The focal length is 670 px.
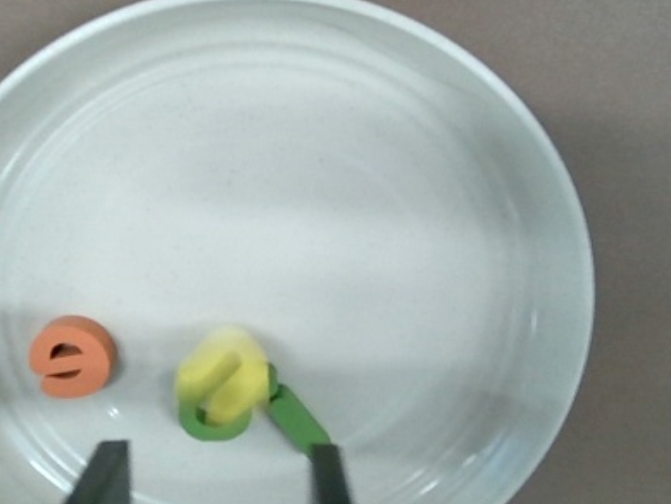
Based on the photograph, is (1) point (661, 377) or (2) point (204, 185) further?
(1) point (661, 377)

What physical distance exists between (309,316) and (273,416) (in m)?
0.04

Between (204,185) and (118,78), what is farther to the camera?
(204,185)

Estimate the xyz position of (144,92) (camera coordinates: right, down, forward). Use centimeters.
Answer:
(-5.4, -4.5, 18.1)

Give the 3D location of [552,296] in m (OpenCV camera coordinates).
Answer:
(0.064, 0.013, 0.207)

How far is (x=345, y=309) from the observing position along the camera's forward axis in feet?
0.70

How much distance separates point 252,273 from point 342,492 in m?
0.09

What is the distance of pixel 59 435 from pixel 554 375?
0.522ft

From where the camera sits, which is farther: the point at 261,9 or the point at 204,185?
the point at 204,185

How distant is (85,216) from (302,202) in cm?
6.5

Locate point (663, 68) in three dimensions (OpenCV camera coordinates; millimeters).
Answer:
(97, -55, 208)

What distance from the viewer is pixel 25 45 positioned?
179mm

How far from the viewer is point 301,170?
0.20 metres

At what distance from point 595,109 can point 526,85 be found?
0.077 feet

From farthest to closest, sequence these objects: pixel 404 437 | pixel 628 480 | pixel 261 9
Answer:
pixel 628 480
pixel 404 437
pixel 261 9

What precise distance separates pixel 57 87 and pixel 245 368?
0.10 m

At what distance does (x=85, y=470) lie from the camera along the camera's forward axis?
0.448 ft

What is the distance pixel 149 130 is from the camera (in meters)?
0.19

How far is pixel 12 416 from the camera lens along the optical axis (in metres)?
0.20

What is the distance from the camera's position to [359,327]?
0.22 metres

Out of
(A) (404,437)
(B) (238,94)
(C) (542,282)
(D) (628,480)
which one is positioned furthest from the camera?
(D) (628,480)

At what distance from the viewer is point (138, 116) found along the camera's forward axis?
0.604ft

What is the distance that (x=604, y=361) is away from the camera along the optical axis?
0.24m
